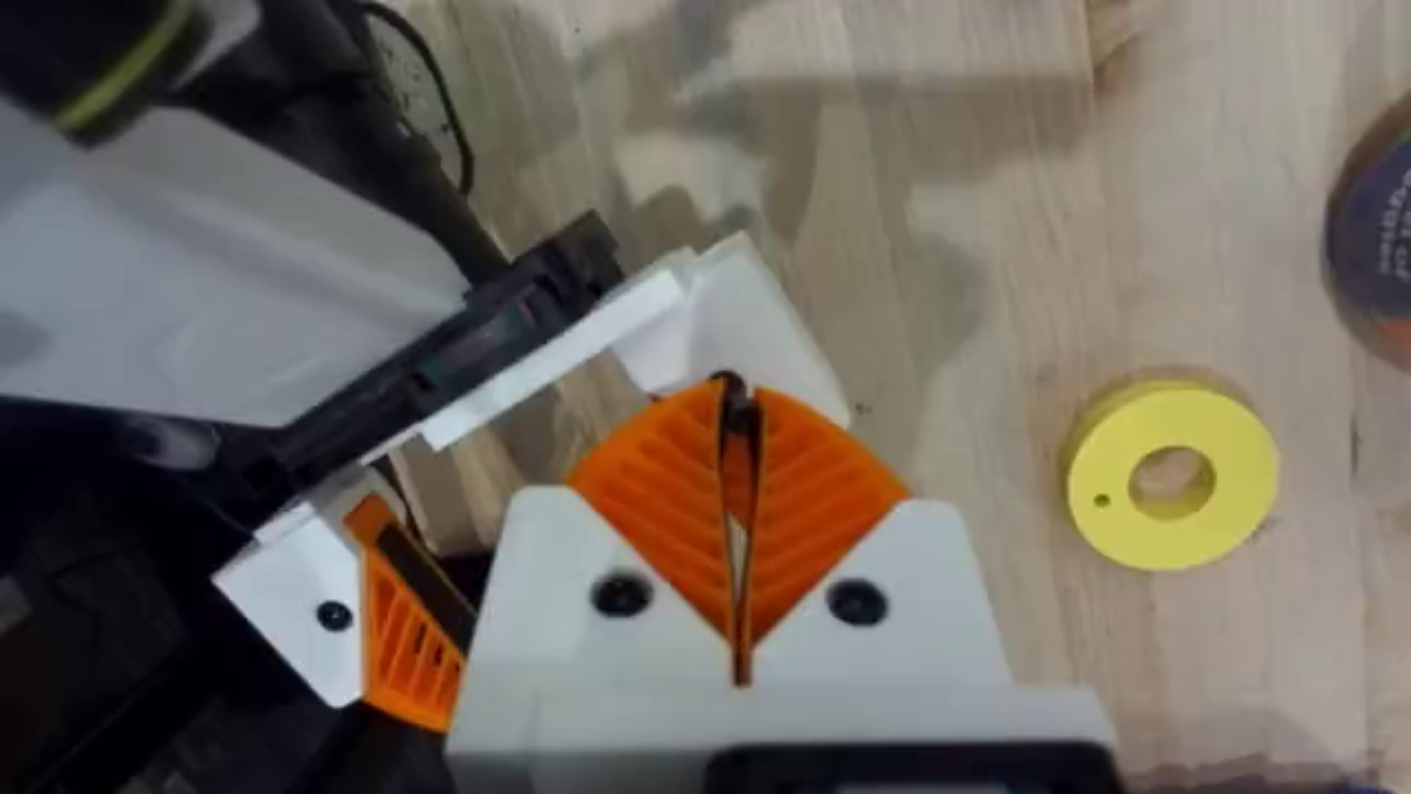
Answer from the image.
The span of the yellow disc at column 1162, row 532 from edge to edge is 8.9 centimeters.
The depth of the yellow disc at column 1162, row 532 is 36.6 centimeters.
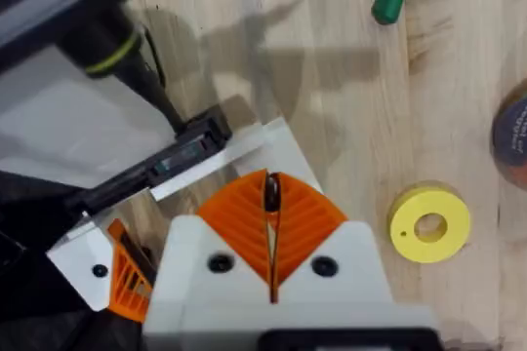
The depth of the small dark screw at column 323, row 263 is 11.7 centimeters.
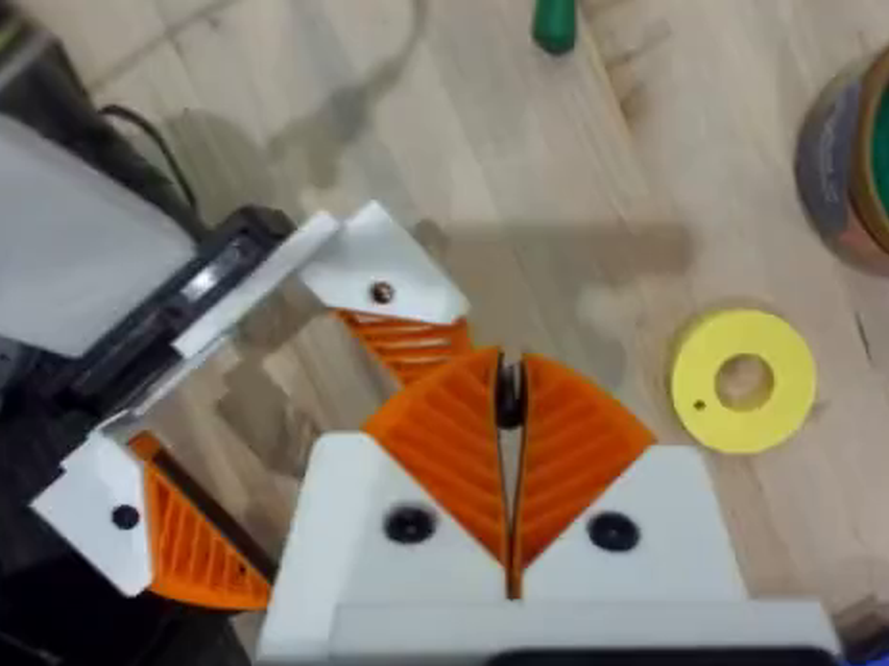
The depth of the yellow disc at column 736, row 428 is 43.1 centimeters.
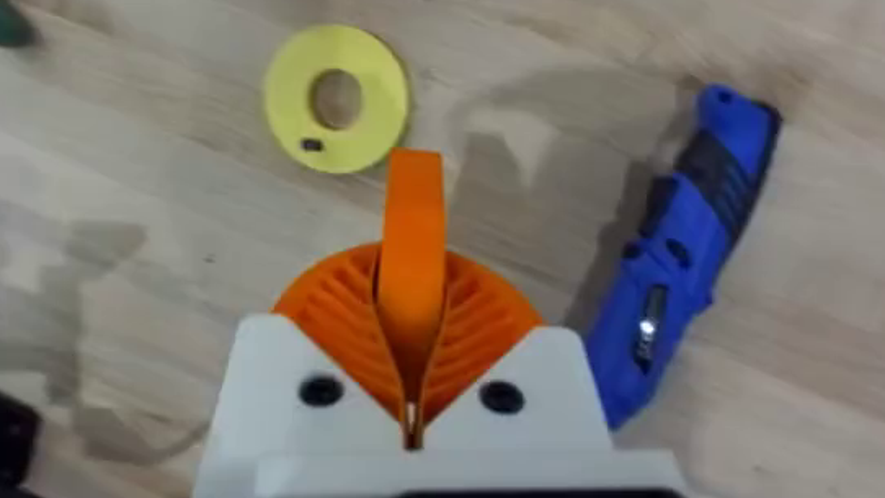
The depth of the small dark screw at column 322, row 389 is 14.0 centimeters.
